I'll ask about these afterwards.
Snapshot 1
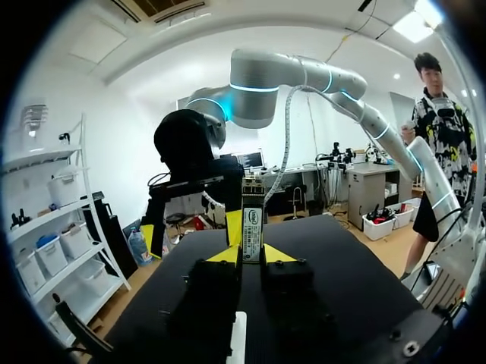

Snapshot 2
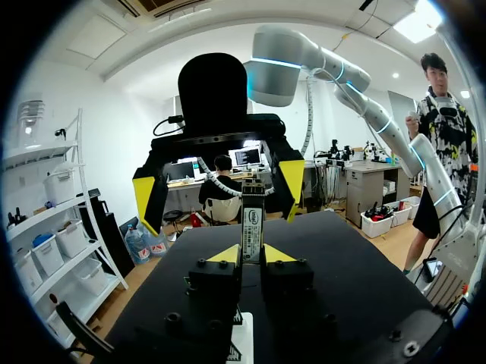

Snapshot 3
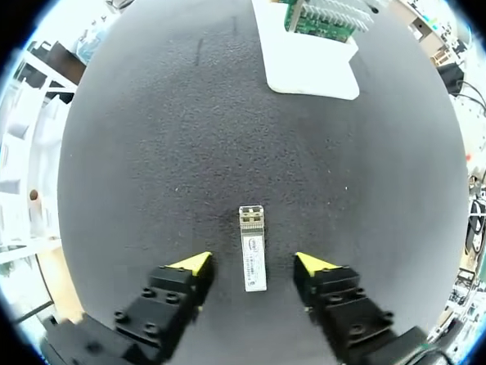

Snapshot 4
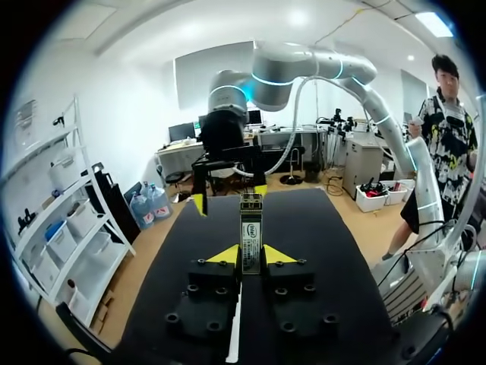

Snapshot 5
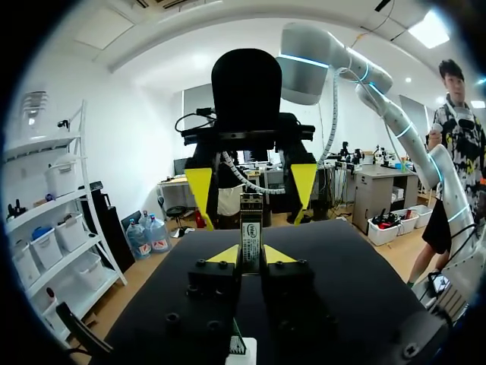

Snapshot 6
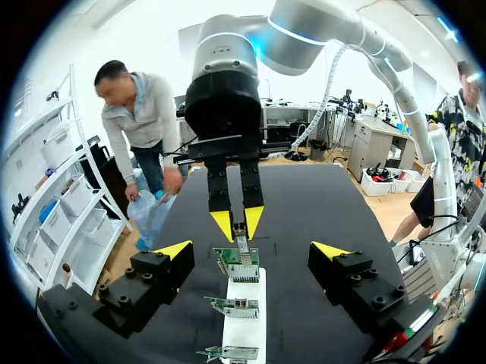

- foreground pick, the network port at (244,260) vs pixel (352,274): pixel (352,274)
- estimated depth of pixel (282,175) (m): 0.6
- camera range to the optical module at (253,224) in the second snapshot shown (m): 0.1
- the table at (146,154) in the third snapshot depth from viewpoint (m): 0.1
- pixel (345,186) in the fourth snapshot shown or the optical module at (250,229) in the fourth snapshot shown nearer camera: optical module at (250,229) in the fourth snapshot shown
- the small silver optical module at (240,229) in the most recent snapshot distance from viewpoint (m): 0.2
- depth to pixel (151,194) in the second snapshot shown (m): 0.1
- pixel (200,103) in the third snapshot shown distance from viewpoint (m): 0.1
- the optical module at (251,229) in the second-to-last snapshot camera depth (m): 0.1
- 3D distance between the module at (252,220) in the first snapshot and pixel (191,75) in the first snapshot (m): 3.3
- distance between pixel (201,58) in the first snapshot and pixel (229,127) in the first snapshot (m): 1.5
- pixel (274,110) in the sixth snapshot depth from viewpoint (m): 2.6
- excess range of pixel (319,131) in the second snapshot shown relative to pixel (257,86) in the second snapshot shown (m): 2.5
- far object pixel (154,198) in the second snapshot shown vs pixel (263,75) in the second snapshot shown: pixel (263,75) in the second snapshot shown
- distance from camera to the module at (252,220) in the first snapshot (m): 0.1
